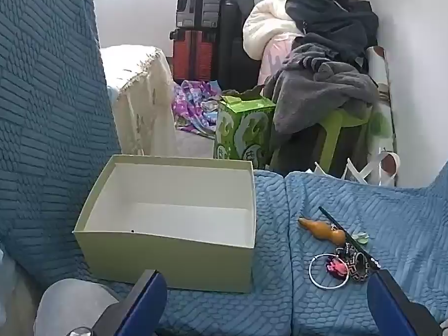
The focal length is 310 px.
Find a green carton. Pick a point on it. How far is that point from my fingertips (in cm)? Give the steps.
Where the fingertips would meet: pixel (266, 269), depth ≈ 13.1 cm
Green carton: pixel (243, 129), depth ≈ 107.8 cm
Ahead = object depth − fingertip depth = 107.8 − 13.1 = 94.7 cm
Right of the fingertips ≈ -8.3 cm
Down from the fingertips ≈ -25.3 cm
Straight-line distance = √(ahead² + right² + down²) = √(94.7² + (-8.3)² + (-25.3)²) = 98.4 cm
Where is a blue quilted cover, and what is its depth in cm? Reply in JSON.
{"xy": [444, 236], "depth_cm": 59.2}
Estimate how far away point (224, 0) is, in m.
1.489
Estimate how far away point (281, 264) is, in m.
0.474
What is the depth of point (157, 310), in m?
0.106
